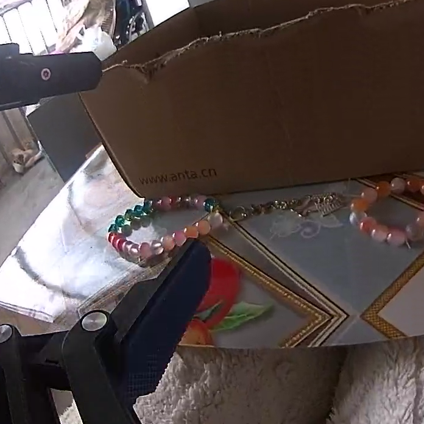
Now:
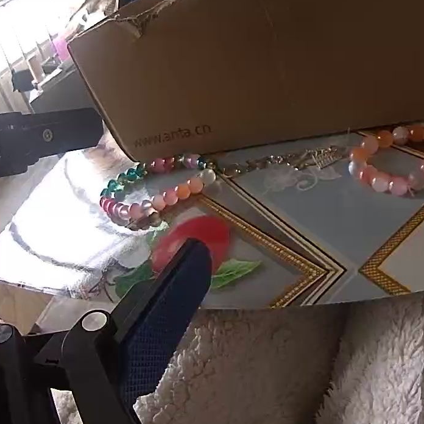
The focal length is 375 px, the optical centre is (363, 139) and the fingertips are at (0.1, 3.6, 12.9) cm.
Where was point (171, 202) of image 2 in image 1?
[180, 242]
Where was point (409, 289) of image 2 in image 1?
[406, 334]
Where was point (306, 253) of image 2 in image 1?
[311, 298]
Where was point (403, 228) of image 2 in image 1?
[400, 277]
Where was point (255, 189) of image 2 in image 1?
[261, 233]
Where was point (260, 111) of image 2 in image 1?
[265, 159]
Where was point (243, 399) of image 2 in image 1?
out of view
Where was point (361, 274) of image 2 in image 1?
[362, 319]
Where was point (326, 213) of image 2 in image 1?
[329, 261]
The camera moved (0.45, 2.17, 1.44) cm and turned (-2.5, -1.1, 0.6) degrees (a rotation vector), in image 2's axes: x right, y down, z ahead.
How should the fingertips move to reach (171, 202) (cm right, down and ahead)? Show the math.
In image 1: (180, 242)
Lens distortion: too large to triangulate
Estimated depth ≈ 21.8 cm
Right of the camera ≈ -12.5 cm
Down from the camera ≈ 4.1 cm
Offset = (right, down, depth) - fingertips = (-12.5, 4.1, 21.8) - (0.1, 3.6, 12.9) = (-12.6, 0.5, 8.9) cm
Between the fingers? no
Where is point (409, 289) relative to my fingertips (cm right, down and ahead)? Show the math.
In image 1: (406, 334)
Lens distortion: too large to triangulate
Estimated depth ≈ 15.0 cm
Right of the camera ≈ 2.0 cm
Down from the camera ≈ 6.4 cm
Offset = (right, down, depth) - fingertips = (2.0, 6.4, 15.0) - (0.1, 3.6, 12.9) = (1.9, 2.8, 2.1) cm
Between the fingers? no
